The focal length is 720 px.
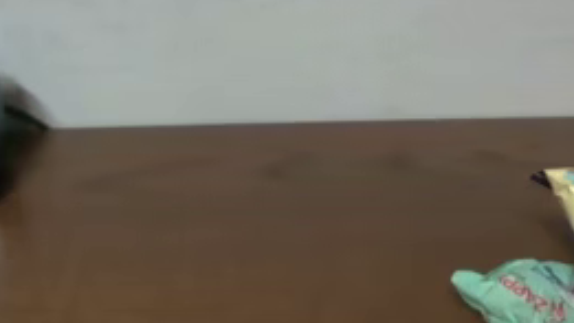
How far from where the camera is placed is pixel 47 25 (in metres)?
0.584

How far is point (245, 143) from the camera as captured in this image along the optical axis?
0.593 meters

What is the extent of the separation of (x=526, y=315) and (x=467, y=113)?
306 mm

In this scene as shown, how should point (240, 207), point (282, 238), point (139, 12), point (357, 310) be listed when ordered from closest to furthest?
point (357, 310) < point (282, 238) < point (240, 207) < point (139, 12)

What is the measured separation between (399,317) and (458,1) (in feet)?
0.991

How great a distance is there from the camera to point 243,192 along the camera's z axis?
0.517m

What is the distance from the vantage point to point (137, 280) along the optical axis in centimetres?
42.1

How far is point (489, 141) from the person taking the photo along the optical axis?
58.8cm

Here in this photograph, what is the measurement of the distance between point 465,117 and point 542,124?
65mm

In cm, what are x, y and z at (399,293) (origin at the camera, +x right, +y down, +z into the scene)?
(6.5, 7.6, 40.5)

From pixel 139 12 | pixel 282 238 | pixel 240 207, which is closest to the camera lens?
pixel 282 238

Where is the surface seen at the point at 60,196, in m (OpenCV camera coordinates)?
(-0.163, 0.026, 0.515)

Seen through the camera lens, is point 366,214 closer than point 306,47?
Yes

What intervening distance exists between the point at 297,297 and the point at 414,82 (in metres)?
0.275

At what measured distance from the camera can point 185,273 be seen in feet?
1.395

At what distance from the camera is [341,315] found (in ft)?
1.269

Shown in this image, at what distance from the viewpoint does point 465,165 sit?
55.1cm

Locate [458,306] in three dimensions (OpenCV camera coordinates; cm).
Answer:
(9.6, 8.1, 39.1)

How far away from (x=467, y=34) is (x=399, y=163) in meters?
0.130

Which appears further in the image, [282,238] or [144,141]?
[144,141]

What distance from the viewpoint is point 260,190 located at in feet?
1.706

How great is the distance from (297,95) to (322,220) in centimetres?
16.7

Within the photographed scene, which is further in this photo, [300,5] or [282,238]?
[300,5]
